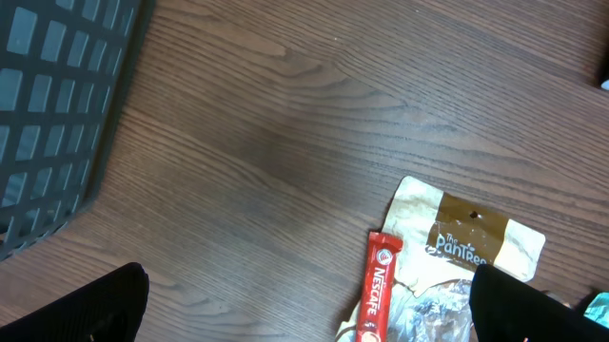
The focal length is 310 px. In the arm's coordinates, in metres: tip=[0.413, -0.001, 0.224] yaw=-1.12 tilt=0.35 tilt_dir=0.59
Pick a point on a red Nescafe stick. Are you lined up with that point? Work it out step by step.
Red Nescafe stick: pixel (383, 243)
Going straight down, the gripper lands at: (316, 180)
Offset right in the picture ≈ 0.068 m
Offset up in the picture ≈ -0.061 m
Picture right, in the arm's axes = (cos(yaw), sin(yaw)) = (cos(-1.12), sin(-1.12)) = (0.436, -0.900)
Picture up, in the arm's axes = (-sin(yaw), cos(yaw)) = (0.900, 0.436)
Move = offset right × picture right + offset up × picture up = 0.068 × (0.436, -0.900) + (-0.061) × (0.900, 0.436) = (-0.025, -0.088) m
New position = tip + move = (0.413, -0.001) + (-0.025, -0.088) = (0.388, -0.089) m
Length of the move = √((-0.025)² + (-0.088)²) = 0.091 m
Lined up (within 0.02 m)? 0.091 ≥ 0.02, so no
